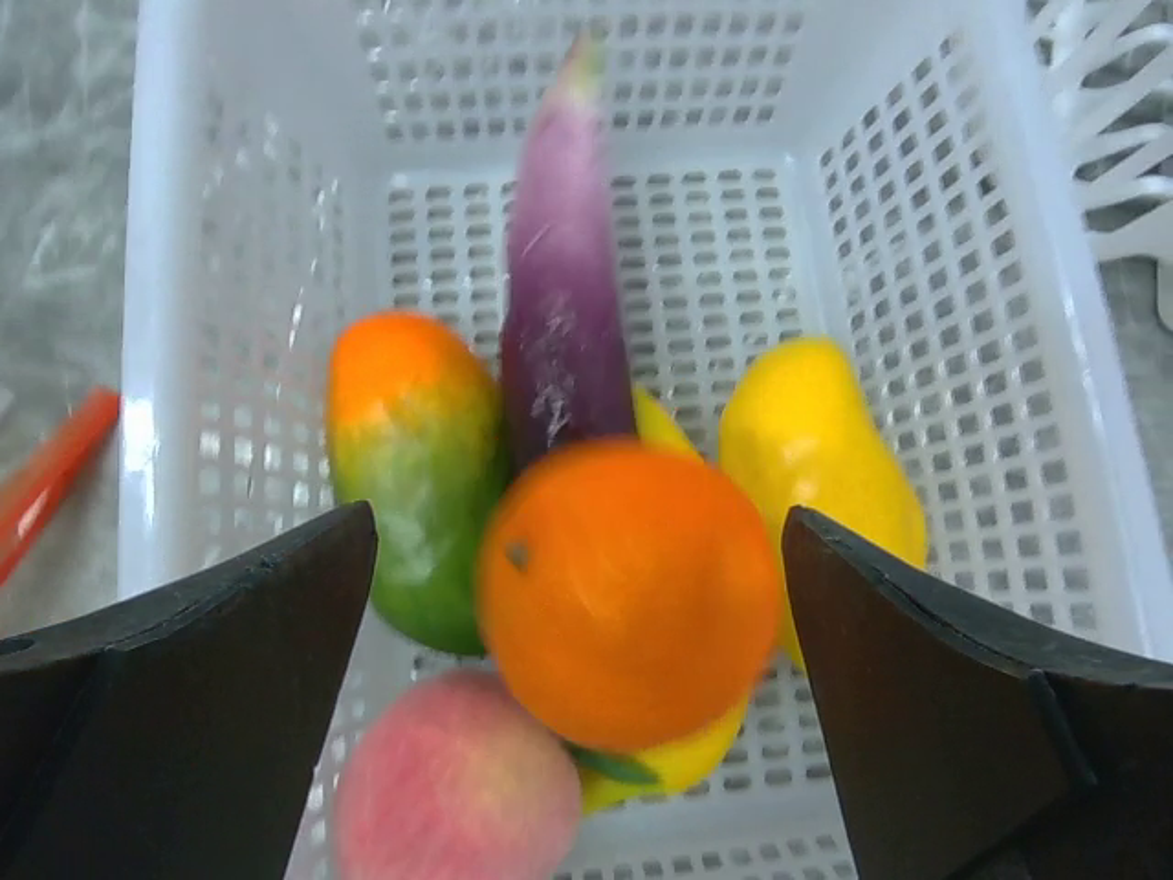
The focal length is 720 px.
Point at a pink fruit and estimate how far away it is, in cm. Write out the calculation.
Location: (459, 789)
Edge pixels: (343, 774), (576, 774)
Size in the image = 576 - 343 = 233 px
Physical size ~ 6.9 cm
Depth = focal length * physical size / size in the image = 720 * 6.9 / 233 = 21.3 cm
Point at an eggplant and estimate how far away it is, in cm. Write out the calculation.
Location: (563, 356)
Edge pixels: (507, 256), (615, 245)
Size in the image = sqrt((615 - 507)**2 + (256 - 245)**2) = 109 px
Physical size ~ 3.5 cm
Depth = focal length * physical size / size in the image = 720 * 3.5 / 109 = 23.1 cm
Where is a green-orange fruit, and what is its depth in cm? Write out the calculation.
Location: (413, 402)
Edge pixels: (416, 314), (416, 640)
Size in the image = 640 - 314 = 326 px
Physical size ~ 10.5 cm
Depth = focal length * physical size / size in the image = 720 * 10.5 / 326 = 23.2 cm
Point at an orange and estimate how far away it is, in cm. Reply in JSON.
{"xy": [629, 591], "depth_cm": 17.3}
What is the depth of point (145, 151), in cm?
19.3
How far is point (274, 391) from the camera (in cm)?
22.9
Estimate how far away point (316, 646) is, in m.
0.122
